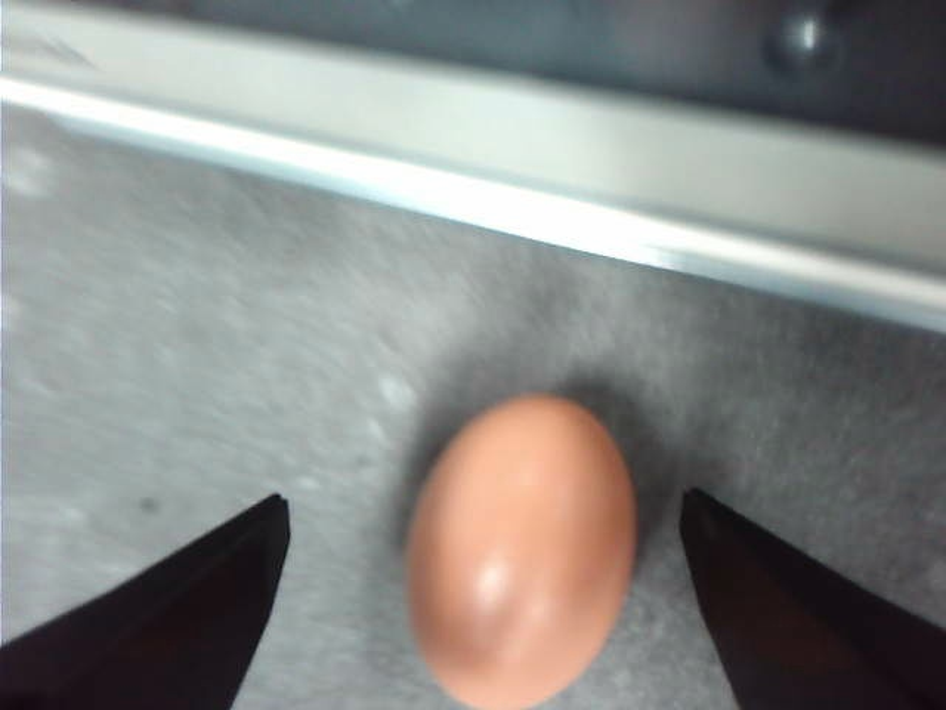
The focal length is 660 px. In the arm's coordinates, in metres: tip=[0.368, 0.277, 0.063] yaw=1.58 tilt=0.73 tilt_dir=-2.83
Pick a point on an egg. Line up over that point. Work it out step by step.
Egg: at (521, 552)
Spot straight below the gripper: (490, 513)
Error right in the picture ≈ 0.005 m
Error up in the picture ≈ -0.007 m
Picture right, in the arm's axes = (cos(yaw), sin(yaw)) = (cos(1.58), sin(1.58)) = (-0.009, 1.000)
Picture up, in the arm's axes = (-sin(yaw), cos(yaw)) = (-1.000, -0.009)
Move = error right × picture right + error up × picture up = 0.005 × (-0.009, 1.000) + (-0.007) × (-1.000, -0.009) = (0.007, 0.005) m
Goal = tip + move = (0.368, 0.277) + (0.007, 0.005) = (0.375, 0.282) m
Distance to move = √(0.007² + 0.005²) = 0.009 m
Already lined up (within 0.02 m)? 0.009 < 0.02, so yes
